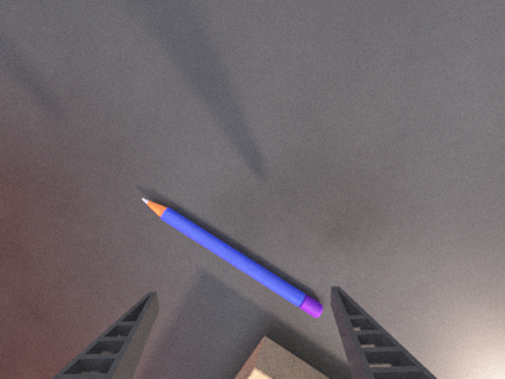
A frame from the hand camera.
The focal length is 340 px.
How much should the hand move up or down, in its own frame, to line up with the spot at (x=31, y=313)?

6.9 cm down

How far does the hand need to go straight ahead to be even with the pen?

about 3.8 cm

which way to nudge the arm for the spot at (x=482, y=372), left or right

right

how far r the fingers from the spot at (x=503, y=276)

about 13.6 cm

Compute the up-down displacement of the spot at (x=482, y=372) from the gripper's pointing axis in the gripper frame.

5.5 cm down

Sideways distance, fingertips to the pen?

0.5 cm to the left

